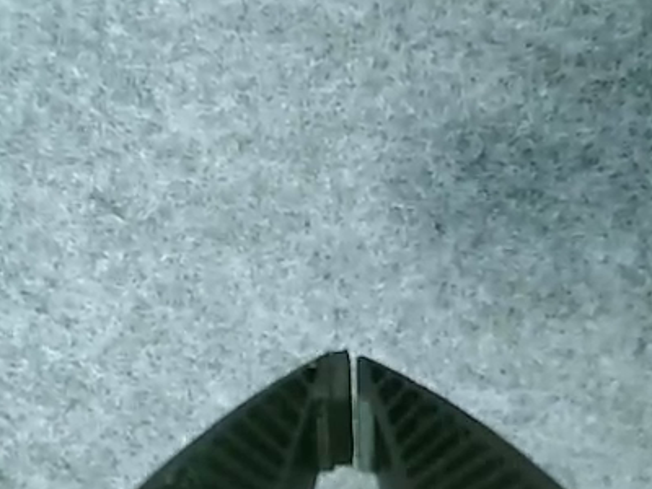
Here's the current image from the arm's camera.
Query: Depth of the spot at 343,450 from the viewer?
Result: 4.8 inches.
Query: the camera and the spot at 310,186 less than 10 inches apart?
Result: Yes.
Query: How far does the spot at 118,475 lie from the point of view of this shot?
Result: 7.5 inches.
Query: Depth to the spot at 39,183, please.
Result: 6.8 inches.
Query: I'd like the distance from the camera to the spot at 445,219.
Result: 6.3 inches.
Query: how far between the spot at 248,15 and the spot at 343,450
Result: 3.5 inches.
